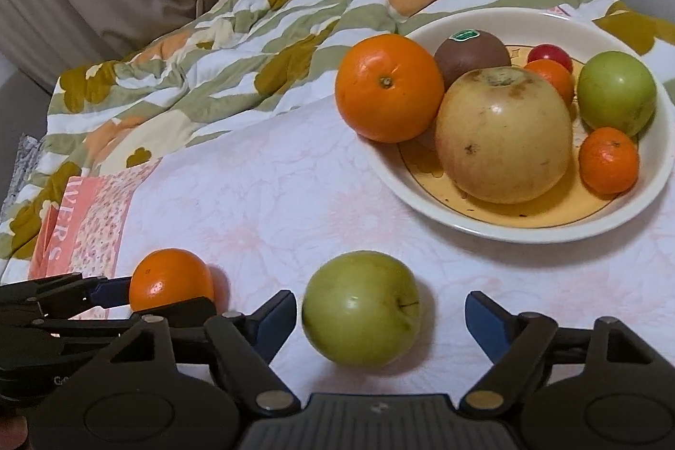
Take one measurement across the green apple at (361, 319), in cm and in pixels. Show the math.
Real span ~ 5.1 cm
Endpoints: (359, 367), (364, 250)
Span in the image = sqrt((364 - 359)**2 + (367 - 250)**2) = 117 px
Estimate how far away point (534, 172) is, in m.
0.15
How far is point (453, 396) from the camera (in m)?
0.15
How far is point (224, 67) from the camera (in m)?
0.71
